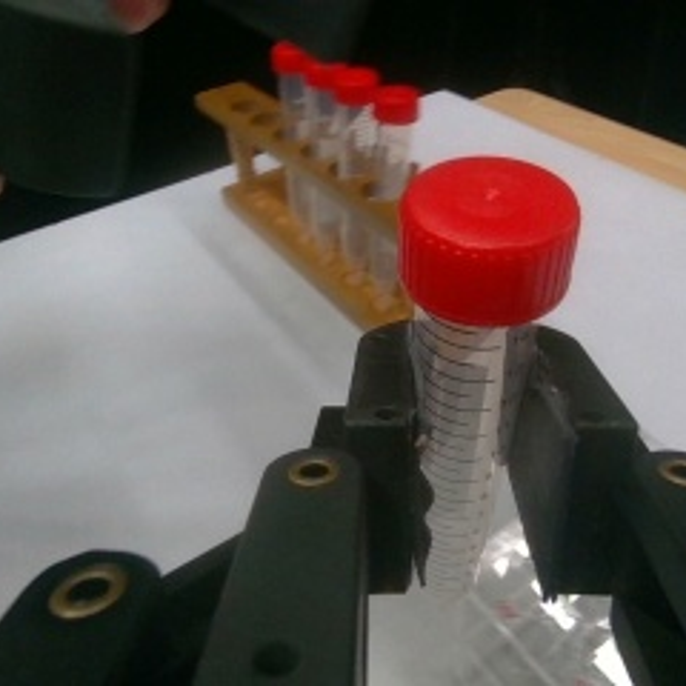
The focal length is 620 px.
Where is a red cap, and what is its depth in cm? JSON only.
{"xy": [490, 210], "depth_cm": 6.0}
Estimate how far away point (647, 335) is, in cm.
33.4
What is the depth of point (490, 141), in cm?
52.4
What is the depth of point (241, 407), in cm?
31.5
